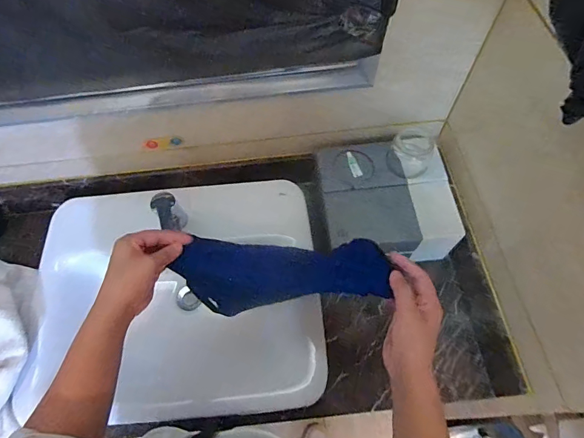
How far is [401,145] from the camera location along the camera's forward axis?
77.5 cm

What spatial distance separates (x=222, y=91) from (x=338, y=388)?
1.921ft

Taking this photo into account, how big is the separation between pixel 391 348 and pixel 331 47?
43.3 cm

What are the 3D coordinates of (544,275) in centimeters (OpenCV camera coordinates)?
(37.1, 8.3, 60.1)

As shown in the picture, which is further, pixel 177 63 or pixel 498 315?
pixel 498 315

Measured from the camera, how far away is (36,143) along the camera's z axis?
74.1 cm

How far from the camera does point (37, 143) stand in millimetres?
743

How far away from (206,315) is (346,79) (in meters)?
0.543

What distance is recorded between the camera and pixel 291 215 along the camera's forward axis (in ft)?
2.717

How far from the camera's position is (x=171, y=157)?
82.9 cm

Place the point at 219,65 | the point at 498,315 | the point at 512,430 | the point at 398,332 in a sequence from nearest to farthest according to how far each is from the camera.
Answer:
1. the point at 398,332
2. the point at 219,65
3. the point at 498,315
4. the point at 512,430

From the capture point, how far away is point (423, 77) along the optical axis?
0.774m

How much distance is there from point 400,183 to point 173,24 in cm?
51.5

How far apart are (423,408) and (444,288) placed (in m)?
0.451

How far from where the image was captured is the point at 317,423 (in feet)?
4.326

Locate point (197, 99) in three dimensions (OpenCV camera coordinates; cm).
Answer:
(-16.3, -20.4, 66.2)

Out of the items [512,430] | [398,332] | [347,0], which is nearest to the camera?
[398,332]

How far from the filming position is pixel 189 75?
599 mm

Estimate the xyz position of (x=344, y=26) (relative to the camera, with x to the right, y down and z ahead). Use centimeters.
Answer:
(7.5, -27.8, 56.4)

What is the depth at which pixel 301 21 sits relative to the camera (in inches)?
21.65

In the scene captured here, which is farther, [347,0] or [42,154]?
[42,154]

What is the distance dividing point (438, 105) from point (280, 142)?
1.086 ft
